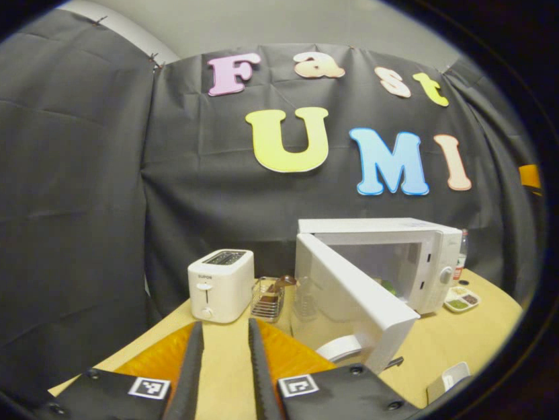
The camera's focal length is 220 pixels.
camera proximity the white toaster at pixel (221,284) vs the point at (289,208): The white toaster at pixel (221,284).
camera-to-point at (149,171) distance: 83 cm.
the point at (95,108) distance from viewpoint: 54 cm.
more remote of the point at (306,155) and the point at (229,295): The point at (306,155).
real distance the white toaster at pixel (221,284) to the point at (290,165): 58 cm.
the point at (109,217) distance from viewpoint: 62 cm.
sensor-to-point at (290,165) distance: 85 cm.
